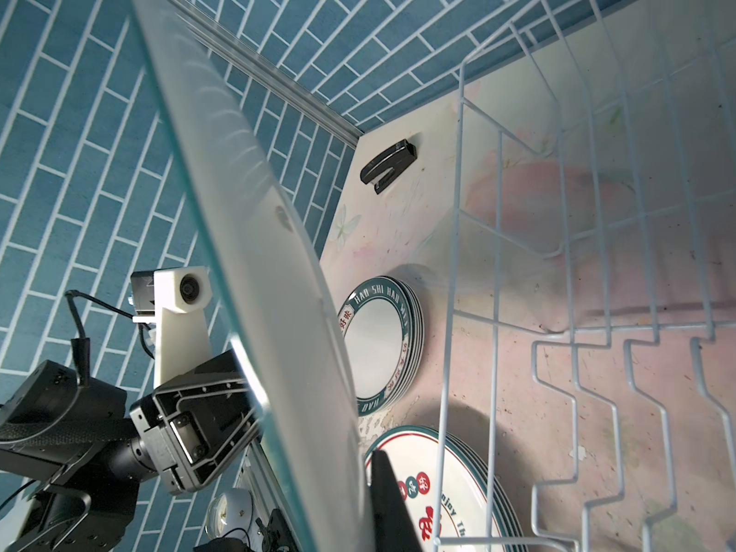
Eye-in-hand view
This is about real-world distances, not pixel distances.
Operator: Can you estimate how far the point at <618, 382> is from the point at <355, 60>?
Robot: 59.0 cm
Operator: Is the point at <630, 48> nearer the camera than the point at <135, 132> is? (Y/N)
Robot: Y
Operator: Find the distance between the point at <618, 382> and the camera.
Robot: 24.1 cm
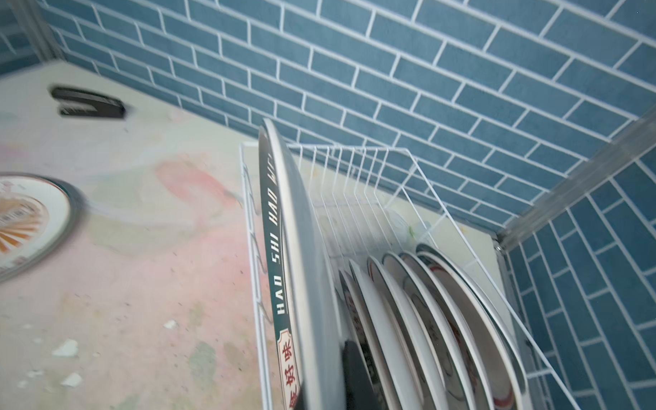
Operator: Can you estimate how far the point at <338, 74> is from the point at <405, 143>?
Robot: 19.7 cm
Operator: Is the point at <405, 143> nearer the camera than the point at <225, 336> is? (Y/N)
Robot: N
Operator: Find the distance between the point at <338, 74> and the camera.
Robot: 48.7 cm
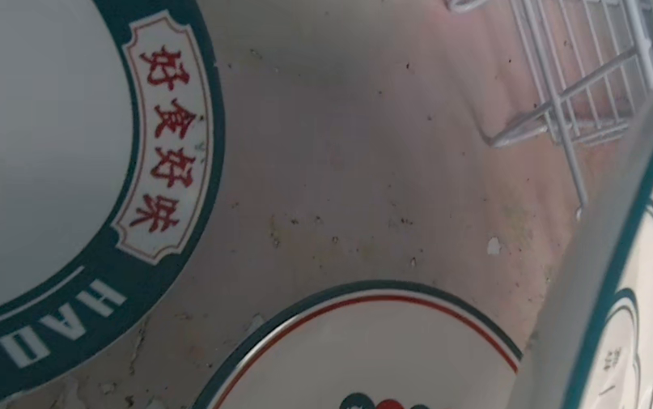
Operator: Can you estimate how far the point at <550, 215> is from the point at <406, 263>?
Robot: 12.3 cm
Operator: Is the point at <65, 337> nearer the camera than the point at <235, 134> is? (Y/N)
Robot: Y
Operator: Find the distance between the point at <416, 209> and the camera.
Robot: 28.5 cm
